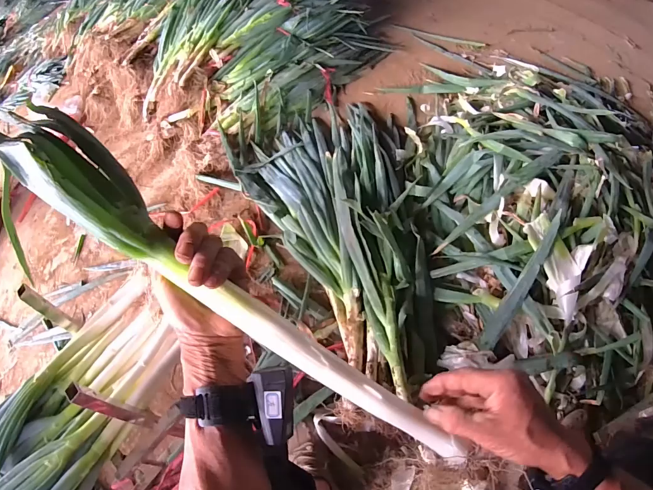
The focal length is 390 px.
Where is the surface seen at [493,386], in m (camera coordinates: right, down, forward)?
(0.140, 0.117, 0.288)

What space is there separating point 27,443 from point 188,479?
1.920 ft

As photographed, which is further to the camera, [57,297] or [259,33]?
[259,33]

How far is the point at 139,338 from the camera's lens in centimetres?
70.1

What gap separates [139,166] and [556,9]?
2.634 metres

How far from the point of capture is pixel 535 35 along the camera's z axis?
5.433 feet

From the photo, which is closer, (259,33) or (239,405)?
(239,405)

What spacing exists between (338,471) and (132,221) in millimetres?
651

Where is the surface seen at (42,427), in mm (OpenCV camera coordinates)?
(-597, 350, 574)

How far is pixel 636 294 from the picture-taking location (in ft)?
2.390

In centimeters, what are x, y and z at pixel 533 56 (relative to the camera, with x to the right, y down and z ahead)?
(96.9, -94.4, 152.2)

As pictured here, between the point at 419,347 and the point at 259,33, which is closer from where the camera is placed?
the point at 419,347

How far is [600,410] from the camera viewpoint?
684 millimetres

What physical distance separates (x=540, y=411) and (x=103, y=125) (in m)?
1.943

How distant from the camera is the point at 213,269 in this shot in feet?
1.039

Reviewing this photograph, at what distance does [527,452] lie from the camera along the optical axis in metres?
0.253

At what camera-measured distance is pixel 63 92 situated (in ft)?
6.740

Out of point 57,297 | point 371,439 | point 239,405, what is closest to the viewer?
point 239,405

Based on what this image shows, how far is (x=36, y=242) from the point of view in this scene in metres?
1.293

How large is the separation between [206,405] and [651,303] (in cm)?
102.2

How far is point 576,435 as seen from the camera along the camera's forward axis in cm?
24.4

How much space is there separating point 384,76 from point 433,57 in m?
0.270

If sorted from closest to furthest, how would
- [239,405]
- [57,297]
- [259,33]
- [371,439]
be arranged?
[239,405]
[371,439]
[57,297]
[259,33]
